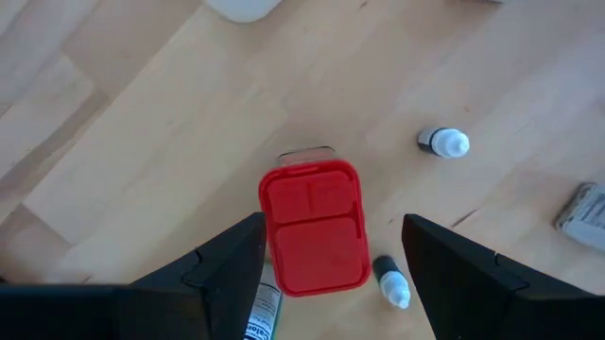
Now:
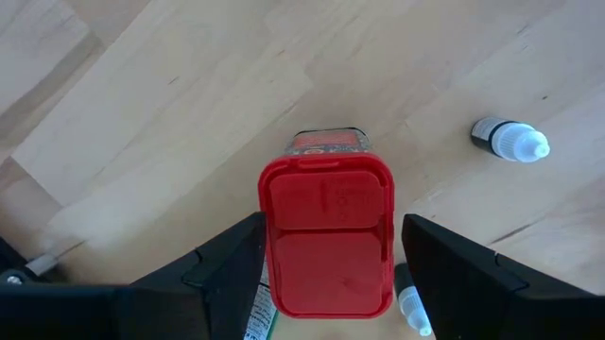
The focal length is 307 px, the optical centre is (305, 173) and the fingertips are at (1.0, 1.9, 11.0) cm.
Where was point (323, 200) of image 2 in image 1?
[309, 196]
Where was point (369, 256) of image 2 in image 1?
[347, 235]
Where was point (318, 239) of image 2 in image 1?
[308, 227]
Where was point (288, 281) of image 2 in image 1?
[288, 264]
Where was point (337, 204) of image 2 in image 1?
[320, 198]
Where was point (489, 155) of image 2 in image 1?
[432, 156]
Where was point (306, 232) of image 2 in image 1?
[298, 223]
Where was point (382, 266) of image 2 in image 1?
[358, 242]
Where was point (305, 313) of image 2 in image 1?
[304, 290]
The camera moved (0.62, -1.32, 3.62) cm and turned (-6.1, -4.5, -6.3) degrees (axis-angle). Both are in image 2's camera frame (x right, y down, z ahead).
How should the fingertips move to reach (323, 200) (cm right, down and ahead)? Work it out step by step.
Match in image 1: (309, 196)
Lens distortion: small
Without the rotation = (309, 196) rotated by (6.1, 4.5, 6.3) degrees = (332, 165)
Shift in y = 165 - 200 = -35 px
Pixels from centre = 165 - 173 = -8 px
Depth = (focal length * move down - pixels from centre * move ahead) / shift = (307 * (-1.32) - (-8) * 3.62) / (-35) = (-405.24 - (-28.96)) / (-35) = -376.28 / (-35) = 10.8 cm
Right of the camera = (x - centre x) * depth / focal length = (323 - 305) * 10.8 / 307 = 0.6 cm
Down from the camera = (y - centre y) * depth / focal length = (200 - 173) * 10.8 / 307 = 0.9 cm
Offset = (right, down, depth) - fingertips = (0.6, 0.9, 10.8) - (1.0, 1.9, 11.0) = (-0.4, -1.0, -0.2) cm
Between the fingers? yes
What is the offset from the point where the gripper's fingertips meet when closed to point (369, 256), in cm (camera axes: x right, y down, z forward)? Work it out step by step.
Match in image 1: (347, 235)
Lens distortion: small
Without the rotation = (347, 235) rotated by (6.1, 4.5, 6.3) degrees = (366, 208)
Shift in y = 208 - 256 = -48 px
Pixels from centre = 208 - 173 = 35 px
Depth = (focal length * move down - pixels from centre * move ahead) / shift = (307 * (-1.32) - 35 * 3.62) / (-48) = (-405.24 - 126.7) / (-48) = -531.94 / (-48) = 11.1 cm
Right of the camera = (x - centre x) * depth / focal length = (369 - 305) * 11.1 / 307 = 2.3 cm
Down from the camera = (y - centre y) * depth / focal length = (256 - 173) * 11.1 / 307 = 3.0 cm
Offset = (right, down, depth) - fingertips = (2.3, 3.0, 11.1) - (1.0, 1.9, 11.0) = (1.3, 1.1, 0.1) cm
Between the fingers? maybe
